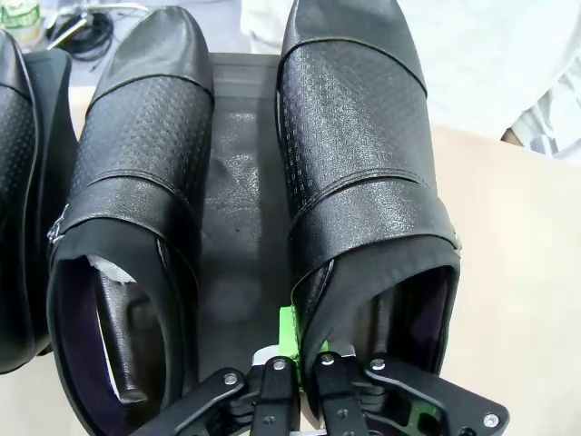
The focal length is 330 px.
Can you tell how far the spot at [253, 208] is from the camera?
8.3 in.
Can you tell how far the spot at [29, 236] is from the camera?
7.0 in.
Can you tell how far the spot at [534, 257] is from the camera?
13.4 in.
